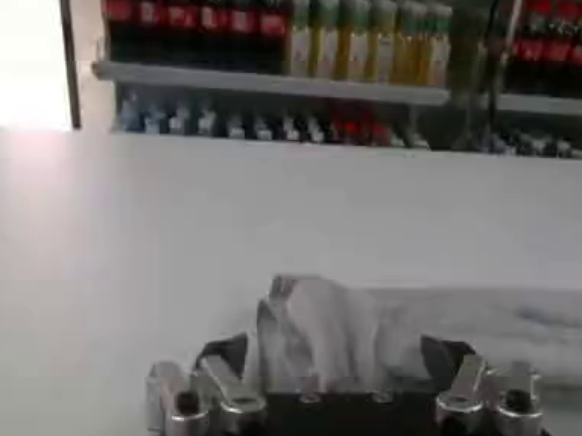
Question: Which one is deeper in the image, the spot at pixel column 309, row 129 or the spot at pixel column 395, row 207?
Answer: the spot at pixel column 309, row 129

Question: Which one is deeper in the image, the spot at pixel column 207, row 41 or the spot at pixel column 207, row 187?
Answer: the spot at pixel column 207, row 41

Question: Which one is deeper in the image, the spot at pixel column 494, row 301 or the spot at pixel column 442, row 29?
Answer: the spot at pixel column 442, row 29

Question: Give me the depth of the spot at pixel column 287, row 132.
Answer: ~1.33 m

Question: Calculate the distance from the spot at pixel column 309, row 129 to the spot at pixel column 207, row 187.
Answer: ~1.00 m

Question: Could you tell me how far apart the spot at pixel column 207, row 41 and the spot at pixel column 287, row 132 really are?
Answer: ~0.30 m

